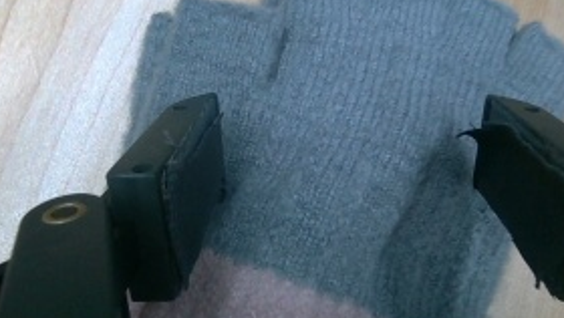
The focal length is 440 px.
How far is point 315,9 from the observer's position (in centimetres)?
11.9

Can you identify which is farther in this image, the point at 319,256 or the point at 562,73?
the point at 562,73

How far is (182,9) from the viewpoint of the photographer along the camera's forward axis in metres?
0.125

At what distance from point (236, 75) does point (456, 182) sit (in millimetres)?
62

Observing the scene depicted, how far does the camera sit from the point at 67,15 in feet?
0.434

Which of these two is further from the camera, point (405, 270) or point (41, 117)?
point (41, 117)

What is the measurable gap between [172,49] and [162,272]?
0.217ft

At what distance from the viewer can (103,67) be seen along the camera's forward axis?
12.9cm

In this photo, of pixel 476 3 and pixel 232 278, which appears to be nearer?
pixel 232 278

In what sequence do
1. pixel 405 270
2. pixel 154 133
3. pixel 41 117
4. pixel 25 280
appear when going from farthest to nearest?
pixel 41 117 > pixel 405 270 > pixel 154 133 > pixel 25 280

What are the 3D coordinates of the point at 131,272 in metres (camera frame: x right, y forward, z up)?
(-0.024, 0.073, -0.018)

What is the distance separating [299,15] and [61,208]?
7.8cm

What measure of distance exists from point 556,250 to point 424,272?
0.118ft

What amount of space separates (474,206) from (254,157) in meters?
0.056

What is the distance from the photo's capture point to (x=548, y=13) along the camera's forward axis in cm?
14.1

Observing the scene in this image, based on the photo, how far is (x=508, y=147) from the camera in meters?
0.086

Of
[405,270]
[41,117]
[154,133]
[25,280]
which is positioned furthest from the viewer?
[41,117]

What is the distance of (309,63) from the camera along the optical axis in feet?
0.372

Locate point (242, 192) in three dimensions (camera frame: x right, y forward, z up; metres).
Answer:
(-0.009, 0.105, -0.008)

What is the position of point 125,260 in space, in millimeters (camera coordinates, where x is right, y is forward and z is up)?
(-24, 72, -16)

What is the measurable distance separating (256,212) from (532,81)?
0.089 m

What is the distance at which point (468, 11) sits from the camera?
0.124m

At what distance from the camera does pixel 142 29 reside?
0.133 meters
